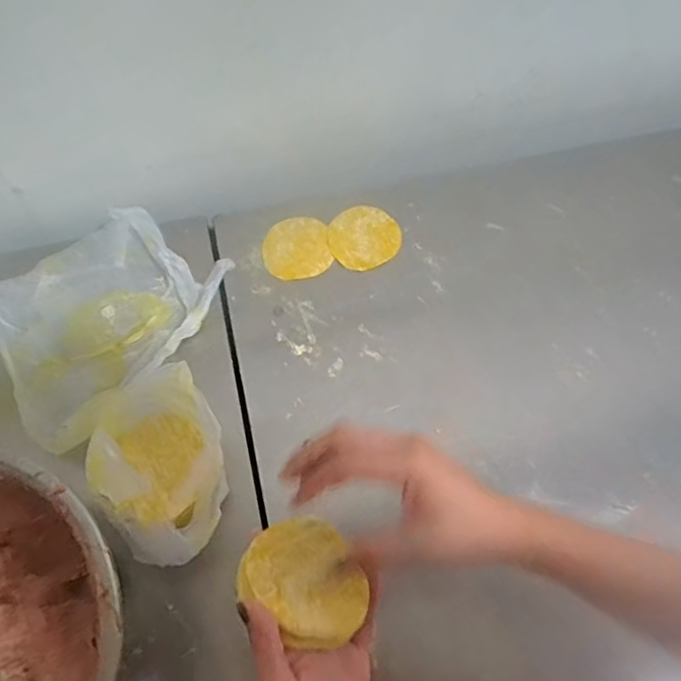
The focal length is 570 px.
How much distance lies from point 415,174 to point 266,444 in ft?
1.268

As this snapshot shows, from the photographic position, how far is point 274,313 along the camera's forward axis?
58.9 centimetres

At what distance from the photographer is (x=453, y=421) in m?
0.542

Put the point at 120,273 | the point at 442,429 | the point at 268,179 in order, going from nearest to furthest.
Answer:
1. the point at 442,429
2. the point at 120,273
3. the point at 268,179

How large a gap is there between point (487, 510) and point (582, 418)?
26.9 cm

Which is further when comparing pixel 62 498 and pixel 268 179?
pixel 268 179

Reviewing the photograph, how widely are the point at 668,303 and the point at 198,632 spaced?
55.0cm

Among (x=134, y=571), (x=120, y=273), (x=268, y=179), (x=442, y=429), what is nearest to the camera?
(x=134, y=571)

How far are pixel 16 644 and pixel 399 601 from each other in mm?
280

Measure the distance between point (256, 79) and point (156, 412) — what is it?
428mm

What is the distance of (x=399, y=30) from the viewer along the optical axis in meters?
0.640

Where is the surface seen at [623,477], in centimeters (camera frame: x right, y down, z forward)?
(25.6, 12.4, 51.5)

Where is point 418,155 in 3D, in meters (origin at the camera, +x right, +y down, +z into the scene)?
(0.096, -0.227, 0.696)

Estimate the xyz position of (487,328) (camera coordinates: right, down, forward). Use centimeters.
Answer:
(15.2, -1.2, 58.9)

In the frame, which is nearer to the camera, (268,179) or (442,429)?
(442,429)

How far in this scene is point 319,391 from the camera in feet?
1.809

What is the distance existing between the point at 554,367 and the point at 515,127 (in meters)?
0.276

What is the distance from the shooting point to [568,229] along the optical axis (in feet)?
2.038

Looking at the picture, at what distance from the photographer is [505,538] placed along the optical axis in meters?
0.312

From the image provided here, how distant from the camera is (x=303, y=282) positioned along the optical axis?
0.605 m

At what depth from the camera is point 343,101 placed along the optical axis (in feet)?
2.277

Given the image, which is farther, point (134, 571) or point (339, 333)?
point (339, 333)

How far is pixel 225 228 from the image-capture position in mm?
643
